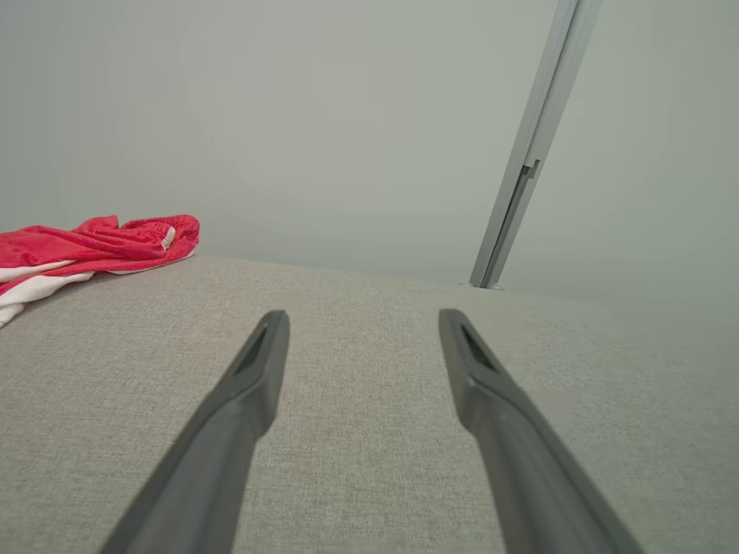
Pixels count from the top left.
1. Which is the closer of the two, the surface at (663, 364) or the surface at (558, 164)?
surface at (663, 364)
2. Estimate the distance that separates the crumpled garment at (34, 266) and the surface at (487, 301). I need it in centimeters.
45.4
3. Out of the surface at (627, 449) and the crumpled garment at (34, 266), which one is the farther away?
crumpled garment at (34, 266)
4. camera to the surface at (215, 414) distance pls
I need it in centimeters.
7.0
5. Relative to the camera, is the surface at (406, 446) nearer than the surface at (487, 301)?
Yes
6. How far does the surface at (442, 382) lie from the point of view of this shot in centimeters?
28.6
7. Estimate the real-world distance between the surface at (442, 382) and the surface at (558, 164). I need it in centimeters.
59.4
